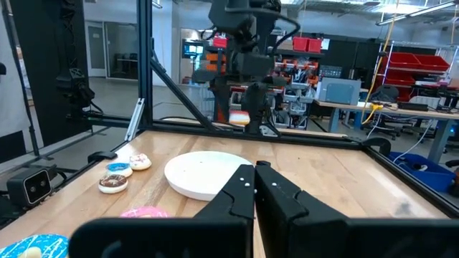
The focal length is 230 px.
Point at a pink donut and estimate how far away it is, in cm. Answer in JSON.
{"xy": [148, 211], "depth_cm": 33.7}
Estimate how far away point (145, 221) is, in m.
0.035
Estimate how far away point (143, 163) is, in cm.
50.8
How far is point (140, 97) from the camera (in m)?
0.752
